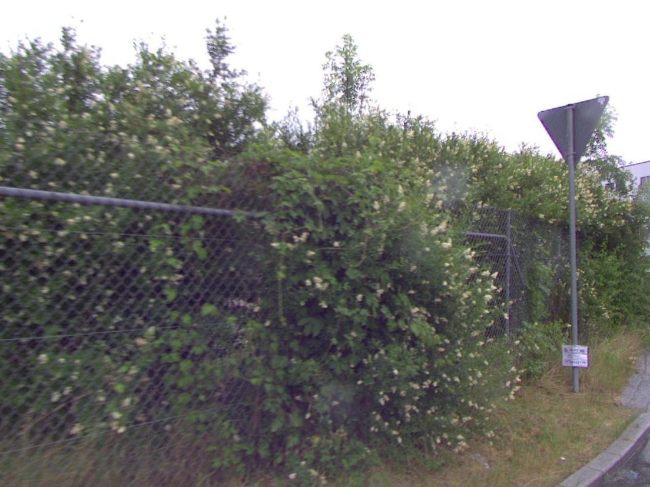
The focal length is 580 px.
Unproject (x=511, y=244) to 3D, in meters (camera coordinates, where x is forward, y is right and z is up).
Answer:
(6.87, 2.13, -0.02)

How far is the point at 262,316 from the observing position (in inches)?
155

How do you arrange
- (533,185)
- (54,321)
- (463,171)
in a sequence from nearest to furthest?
(54,321)
(463,171)
(533,185)

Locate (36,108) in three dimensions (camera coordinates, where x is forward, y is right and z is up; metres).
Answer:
(3.54, -1.79, 0.81)

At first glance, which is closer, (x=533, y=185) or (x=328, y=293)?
(x=328, y=293)

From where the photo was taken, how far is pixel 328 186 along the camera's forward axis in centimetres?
402

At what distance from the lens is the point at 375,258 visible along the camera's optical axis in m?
3.84

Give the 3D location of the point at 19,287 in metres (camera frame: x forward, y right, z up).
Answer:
(3.44, -1.86, -0.26)

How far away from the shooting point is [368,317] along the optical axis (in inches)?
157

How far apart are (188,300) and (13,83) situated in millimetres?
1748

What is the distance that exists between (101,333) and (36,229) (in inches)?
31.4

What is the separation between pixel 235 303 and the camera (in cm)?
448

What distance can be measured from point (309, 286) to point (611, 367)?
5.27m

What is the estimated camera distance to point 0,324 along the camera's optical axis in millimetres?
3459

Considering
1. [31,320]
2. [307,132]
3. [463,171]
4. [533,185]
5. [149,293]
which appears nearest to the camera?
[31,320]

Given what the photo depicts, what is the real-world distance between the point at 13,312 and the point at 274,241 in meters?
1.64

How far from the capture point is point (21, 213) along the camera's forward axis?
3.42 meters

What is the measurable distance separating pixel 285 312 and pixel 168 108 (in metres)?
1.60

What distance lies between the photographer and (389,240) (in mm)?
3984

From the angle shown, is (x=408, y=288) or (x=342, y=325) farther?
(x=408, y=288)

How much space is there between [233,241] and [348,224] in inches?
31.6

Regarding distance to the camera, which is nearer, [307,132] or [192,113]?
[192,113]

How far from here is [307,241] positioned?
13.0 ft
